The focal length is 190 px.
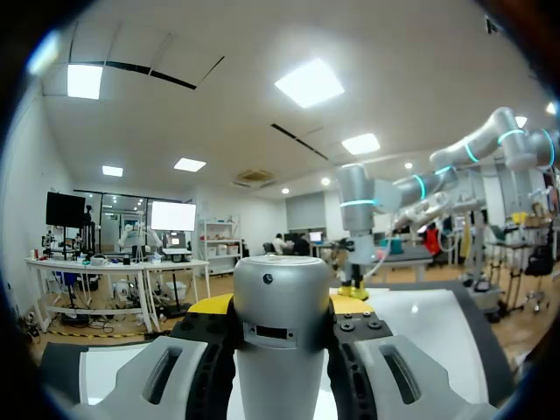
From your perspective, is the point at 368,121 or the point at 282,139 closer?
the point at 368,121

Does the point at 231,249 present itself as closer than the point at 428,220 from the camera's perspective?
No

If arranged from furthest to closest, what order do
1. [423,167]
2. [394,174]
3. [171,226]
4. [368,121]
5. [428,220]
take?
[394,174]
[423,167]
[368,121]
[171,226]
[428,220]

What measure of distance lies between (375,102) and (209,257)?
4768mm

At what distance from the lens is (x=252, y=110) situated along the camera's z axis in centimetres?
214.1

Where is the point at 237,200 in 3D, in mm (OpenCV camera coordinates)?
(-1453, -484, 5644)

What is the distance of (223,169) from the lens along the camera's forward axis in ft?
13.19

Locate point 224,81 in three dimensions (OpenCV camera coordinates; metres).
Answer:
(-0.649, -1.461, 1.547)

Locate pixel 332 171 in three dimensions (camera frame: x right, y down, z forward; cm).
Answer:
(122.1, -113.7, 445.4)

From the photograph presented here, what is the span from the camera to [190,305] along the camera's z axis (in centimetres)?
214.6

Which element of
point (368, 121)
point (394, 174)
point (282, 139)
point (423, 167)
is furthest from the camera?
point (394, 174)

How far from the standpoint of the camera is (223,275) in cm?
464.9

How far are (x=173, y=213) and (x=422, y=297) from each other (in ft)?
8.32

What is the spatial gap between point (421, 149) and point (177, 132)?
4.65 metres

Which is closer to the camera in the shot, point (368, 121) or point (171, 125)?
point (171, 125)

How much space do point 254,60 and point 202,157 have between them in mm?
2409

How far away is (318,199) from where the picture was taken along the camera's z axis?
5912 millimetres

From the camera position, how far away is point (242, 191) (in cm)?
580.4

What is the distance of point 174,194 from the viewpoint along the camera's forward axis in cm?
513.4

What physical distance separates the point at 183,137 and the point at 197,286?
2.87m

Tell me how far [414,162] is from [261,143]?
11.348 ft

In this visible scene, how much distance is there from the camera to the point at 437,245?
2.95m

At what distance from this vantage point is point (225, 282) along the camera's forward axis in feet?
12.90
